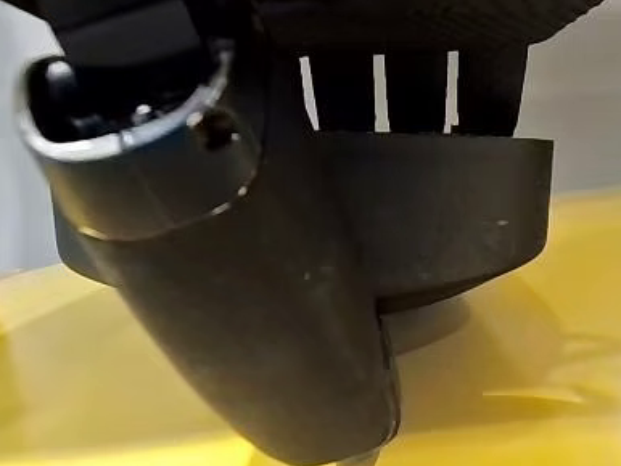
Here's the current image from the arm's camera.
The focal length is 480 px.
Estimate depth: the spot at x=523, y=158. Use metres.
It's about 0.094 m away.
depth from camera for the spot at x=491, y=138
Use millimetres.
The depth is 90 mm.
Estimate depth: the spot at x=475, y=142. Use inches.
The camera is 3.5 in from the spot at x=475, y=142.
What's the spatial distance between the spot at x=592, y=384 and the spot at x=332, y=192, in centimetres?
About 10.1 cm apart.
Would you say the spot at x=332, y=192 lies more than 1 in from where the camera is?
yes
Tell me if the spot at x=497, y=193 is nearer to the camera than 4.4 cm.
no
